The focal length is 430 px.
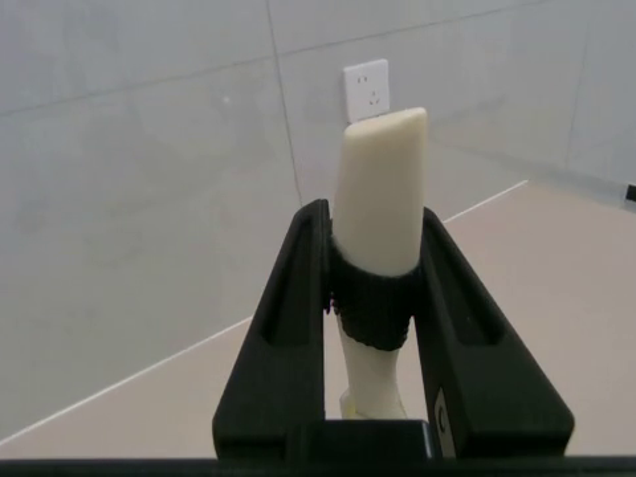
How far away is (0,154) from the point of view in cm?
46.0

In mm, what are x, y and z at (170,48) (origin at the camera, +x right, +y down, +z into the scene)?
(-172, -222, 516)

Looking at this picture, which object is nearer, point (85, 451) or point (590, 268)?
point (85, 451)

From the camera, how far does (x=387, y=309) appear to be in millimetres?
94

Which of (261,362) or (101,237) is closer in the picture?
(261,362)

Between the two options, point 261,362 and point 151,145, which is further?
point 151,145

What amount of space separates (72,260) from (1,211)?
0.298 feet

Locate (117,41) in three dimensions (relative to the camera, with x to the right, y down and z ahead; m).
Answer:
(-0.219, -0.215, 0.484)

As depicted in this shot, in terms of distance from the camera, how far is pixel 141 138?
1.745ft

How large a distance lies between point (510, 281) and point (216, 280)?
48.5 cm

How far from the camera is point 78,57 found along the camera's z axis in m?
0.469

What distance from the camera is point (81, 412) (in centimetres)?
60.3

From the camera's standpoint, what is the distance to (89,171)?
1.683 ft

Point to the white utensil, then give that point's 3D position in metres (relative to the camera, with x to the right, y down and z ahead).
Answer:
(379,186), at (0.011, -0.010, 0.080)

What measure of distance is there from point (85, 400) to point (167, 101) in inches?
16.60

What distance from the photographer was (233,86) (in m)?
0.574

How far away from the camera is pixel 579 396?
1.749 feet

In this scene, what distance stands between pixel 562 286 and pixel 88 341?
73.5 centimetres
